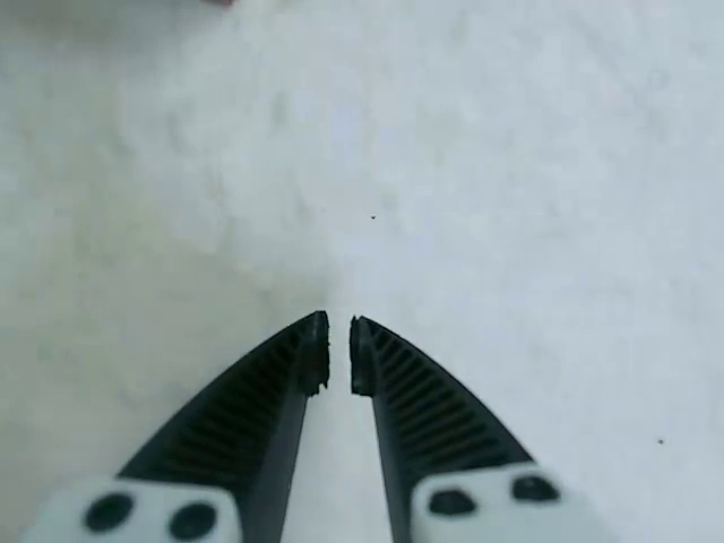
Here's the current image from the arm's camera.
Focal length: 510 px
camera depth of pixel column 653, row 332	15 cm
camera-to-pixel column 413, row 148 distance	15 cm
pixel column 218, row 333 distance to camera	15 cm
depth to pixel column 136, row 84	15 cm
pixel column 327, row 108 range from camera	15 cm
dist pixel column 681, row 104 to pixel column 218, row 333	16 cm
